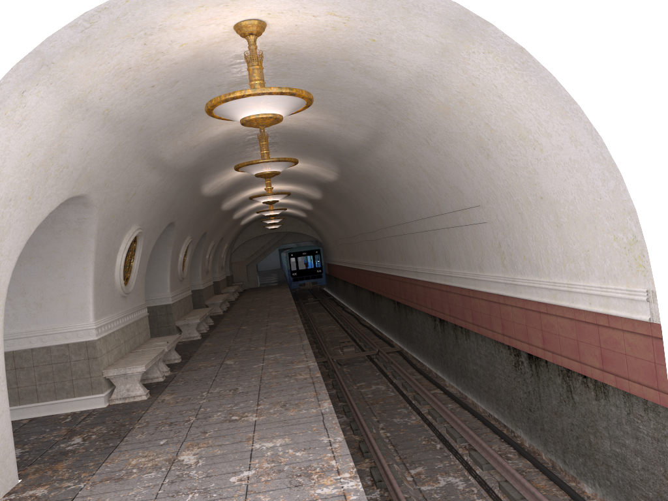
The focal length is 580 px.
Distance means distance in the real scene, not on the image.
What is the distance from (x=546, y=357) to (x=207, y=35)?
196 inches

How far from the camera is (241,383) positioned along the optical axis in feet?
28.7

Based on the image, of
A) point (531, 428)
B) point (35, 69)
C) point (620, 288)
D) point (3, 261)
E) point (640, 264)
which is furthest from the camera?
point (531, 428)

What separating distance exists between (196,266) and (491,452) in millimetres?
14958

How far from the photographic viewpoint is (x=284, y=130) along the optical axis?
10.1 metres

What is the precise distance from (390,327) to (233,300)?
1143 cm

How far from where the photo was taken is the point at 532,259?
6.56m

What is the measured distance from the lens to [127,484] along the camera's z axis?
515cm

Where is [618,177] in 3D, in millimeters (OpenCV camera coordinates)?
(2228, -569, 4527)

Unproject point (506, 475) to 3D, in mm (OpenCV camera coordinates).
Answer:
(1942, 2529, 6511)

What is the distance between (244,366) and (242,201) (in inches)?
433

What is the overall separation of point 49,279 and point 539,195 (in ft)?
21.6

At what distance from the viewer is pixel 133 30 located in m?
4.71

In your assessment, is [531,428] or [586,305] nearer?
[586,305]

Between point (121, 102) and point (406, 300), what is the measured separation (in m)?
9.02

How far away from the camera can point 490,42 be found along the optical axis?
4.63 metres

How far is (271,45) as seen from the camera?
596cm

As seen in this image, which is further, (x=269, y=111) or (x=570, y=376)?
(x=570, y=376)

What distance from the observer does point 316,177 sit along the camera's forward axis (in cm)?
1518

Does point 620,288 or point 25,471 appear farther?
point 25,471

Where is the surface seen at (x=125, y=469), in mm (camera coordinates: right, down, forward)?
(-2000, 2100, 5550)

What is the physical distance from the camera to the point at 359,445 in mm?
8172

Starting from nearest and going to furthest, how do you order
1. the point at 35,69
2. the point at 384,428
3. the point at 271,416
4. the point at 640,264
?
1. the point at 35,69
2. the point at 640,264
3. the point at 271,416
4. the point at 384,428
